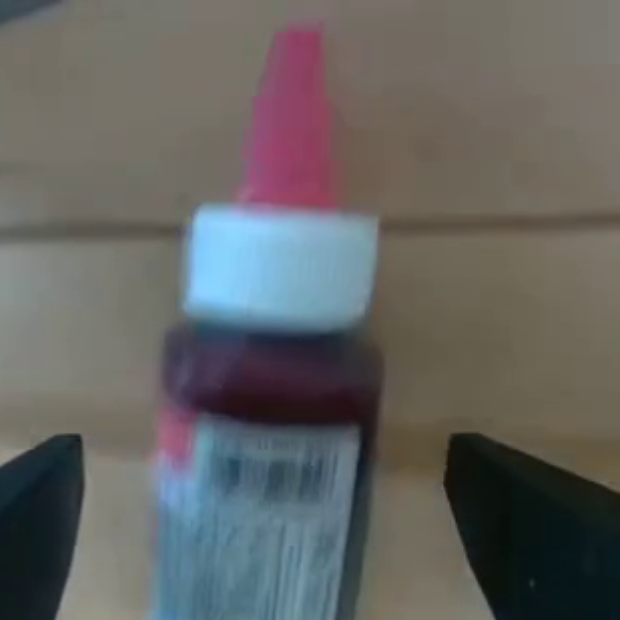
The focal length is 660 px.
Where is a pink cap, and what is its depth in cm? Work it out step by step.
Position in the image: (291, 109)
Edge pixels: (253, 116), (332, 116)
Span in the image = 332 - 253 = 79 px
True span ~ 1.3 cm
Depth = focal length * true span / span in the image = 660 * 1.3 / 79 = 10.9 cm
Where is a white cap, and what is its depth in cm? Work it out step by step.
Position in the image: (283, 261)
Edge pixels: (186, 261), (372, 277)
Span in the image = sqrt((372 - 186)**2 + (277 - 261)**2) = 187 px
True span ~ 2.6 cm
Depth = focal length * true span / span in the image = 660 * 2.6 / 187 = 9.2 cm
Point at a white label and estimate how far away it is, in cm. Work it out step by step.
Position in the image: (255, 492)
Edge pixels: (158, 566), (340, 580)
Span in the image = sqrt((340 - 158)**2 + (580 - 566)**2) = 183 px
True span ~ 2.7 cm
Depth = focal length * true span / span in the image = 660 * 2.7 / 183 = 9.7 cm
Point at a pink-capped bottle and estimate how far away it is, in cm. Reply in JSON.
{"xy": [273, 370], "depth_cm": 8.8}
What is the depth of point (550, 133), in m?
0.10
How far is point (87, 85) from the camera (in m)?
0.12
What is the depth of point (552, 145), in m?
0.10
